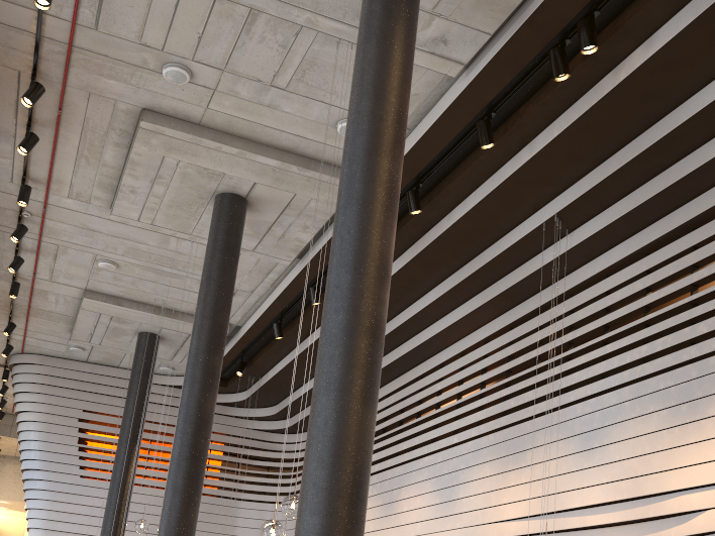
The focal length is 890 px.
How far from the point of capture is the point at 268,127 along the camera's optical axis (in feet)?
29.6

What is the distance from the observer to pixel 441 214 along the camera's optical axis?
9873 millimetres

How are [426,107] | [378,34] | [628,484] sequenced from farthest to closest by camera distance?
[426,107] > [628,484] > [378,34]

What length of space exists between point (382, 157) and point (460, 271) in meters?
5.30

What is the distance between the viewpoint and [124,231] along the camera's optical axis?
11.5 m

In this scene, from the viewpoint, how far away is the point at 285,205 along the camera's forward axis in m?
10.1

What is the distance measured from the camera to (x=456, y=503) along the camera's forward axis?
1048 centimetres

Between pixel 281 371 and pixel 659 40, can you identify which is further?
pixel 281 371

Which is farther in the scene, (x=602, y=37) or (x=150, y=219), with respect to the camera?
(x=150, y=219)

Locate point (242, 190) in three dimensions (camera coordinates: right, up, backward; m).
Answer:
(-1.26, 0.85, -9.92)

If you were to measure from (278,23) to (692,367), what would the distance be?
14.5 feet

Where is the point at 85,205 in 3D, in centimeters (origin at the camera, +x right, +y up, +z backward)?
(-334, 77, -1093)

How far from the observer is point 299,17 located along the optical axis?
24.1 ft

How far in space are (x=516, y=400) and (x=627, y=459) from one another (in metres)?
2.12

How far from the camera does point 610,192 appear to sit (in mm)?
8444

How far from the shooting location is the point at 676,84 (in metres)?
7.29

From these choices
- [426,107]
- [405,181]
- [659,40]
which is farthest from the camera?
[405,181]

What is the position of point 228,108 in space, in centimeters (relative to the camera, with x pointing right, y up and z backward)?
(-125, 152, -878)

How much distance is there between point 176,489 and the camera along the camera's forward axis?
8.61 metres

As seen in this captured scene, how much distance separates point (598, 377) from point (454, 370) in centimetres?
325

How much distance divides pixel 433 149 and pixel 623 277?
2208mm

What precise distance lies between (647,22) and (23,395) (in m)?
13.6

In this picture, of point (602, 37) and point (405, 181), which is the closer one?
point (602, 37)
